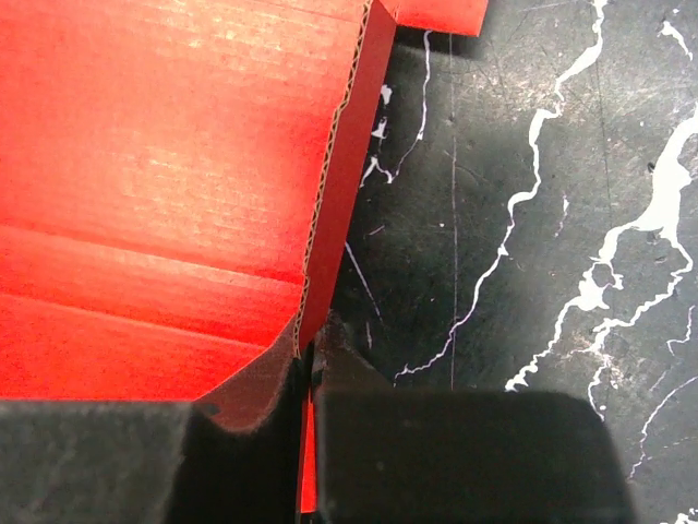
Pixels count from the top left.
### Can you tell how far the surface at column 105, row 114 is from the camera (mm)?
147 mm

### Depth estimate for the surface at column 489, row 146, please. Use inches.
5.7 in

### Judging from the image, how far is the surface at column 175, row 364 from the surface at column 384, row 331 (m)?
0.074 m

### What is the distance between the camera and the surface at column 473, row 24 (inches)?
5.2 in

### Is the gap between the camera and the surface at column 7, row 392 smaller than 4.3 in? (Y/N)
N

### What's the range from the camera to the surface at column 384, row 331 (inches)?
6.6 in

